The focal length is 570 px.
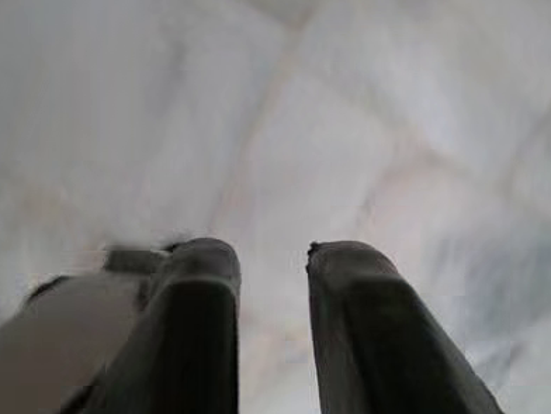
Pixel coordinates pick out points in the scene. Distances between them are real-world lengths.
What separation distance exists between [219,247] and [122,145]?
0.545m

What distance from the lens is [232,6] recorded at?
0.609 m

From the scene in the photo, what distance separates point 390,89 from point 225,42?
0.607 feet

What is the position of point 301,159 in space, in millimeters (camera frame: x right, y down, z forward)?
(28, -51, 626)

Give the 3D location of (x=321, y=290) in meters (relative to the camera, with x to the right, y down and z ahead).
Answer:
(0.007, 0.012, 0.084)

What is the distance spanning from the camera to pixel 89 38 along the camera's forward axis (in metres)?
0.595

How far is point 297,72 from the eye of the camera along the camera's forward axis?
620 mm

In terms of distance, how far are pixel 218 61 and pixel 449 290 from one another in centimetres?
36.0

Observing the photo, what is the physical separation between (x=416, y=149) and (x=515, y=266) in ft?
0.574

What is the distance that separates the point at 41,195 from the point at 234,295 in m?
0.577

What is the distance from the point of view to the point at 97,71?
0.597 meters

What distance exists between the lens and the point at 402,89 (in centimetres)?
63.2

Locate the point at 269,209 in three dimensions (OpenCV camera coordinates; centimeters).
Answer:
(-0.7, 0.2, 62.5)

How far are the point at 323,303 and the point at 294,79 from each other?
0.558 meters

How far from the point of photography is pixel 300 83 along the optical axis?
0.621m

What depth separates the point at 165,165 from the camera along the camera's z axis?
0.610m

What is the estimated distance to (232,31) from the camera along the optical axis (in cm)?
61.1

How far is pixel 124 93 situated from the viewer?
60.2cm
